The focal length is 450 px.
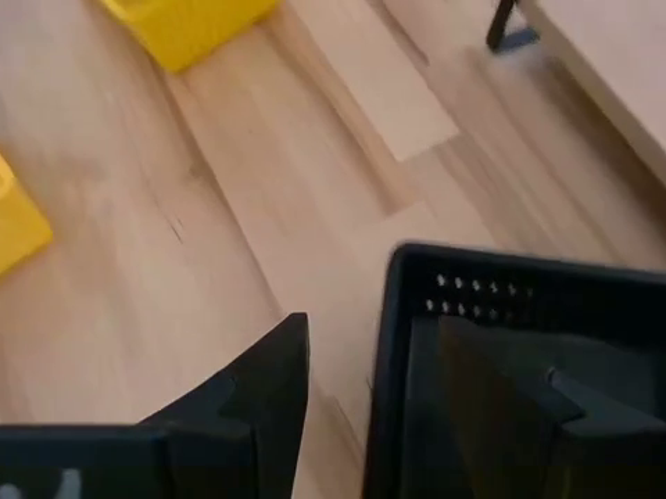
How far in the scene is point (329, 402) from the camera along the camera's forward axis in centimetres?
20.9

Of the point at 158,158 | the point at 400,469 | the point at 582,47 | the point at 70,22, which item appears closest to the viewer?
the point at 400,469

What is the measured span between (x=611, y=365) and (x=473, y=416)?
0.488ft

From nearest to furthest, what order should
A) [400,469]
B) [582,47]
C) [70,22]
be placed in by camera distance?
[400,469] < [582,47] < [70,22]

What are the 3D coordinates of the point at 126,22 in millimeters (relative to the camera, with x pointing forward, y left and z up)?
(233, 107, 118)

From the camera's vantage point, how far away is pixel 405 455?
192 mm

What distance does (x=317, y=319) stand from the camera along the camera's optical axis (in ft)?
0.733

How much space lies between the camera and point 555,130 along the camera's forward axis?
25.9 centimetres

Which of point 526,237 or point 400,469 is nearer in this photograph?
point 400,469

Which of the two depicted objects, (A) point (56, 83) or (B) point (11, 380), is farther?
(A) point (56, 83)

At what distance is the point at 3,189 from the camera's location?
192mm

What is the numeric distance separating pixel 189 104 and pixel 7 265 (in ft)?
0.434

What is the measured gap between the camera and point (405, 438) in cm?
19.3

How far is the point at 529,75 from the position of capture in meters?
0.273

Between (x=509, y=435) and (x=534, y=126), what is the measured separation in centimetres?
23.4

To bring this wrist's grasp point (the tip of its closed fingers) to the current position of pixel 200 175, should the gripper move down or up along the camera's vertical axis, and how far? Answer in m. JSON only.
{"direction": "up", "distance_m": 0.061}

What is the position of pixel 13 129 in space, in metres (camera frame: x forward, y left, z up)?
(0.274, 0.195, 0.073)

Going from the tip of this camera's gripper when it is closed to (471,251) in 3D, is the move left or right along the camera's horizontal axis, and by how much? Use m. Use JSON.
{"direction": "right", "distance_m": 0.039}

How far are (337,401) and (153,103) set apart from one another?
20.8 cm

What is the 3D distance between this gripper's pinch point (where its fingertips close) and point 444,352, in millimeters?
18

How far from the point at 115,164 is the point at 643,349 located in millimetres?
288

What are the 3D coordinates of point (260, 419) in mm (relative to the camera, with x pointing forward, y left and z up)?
(63, 10, -24)

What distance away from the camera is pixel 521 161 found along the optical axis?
0.827ft

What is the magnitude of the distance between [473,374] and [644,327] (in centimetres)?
14.6

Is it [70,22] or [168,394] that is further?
[70,22]

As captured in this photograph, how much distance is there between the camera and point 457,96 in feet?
0.883

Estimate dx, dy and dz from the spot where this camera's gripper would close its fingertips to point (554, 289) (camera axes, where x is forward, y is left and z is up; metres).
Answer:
(0.062, -0.073, 0.004)
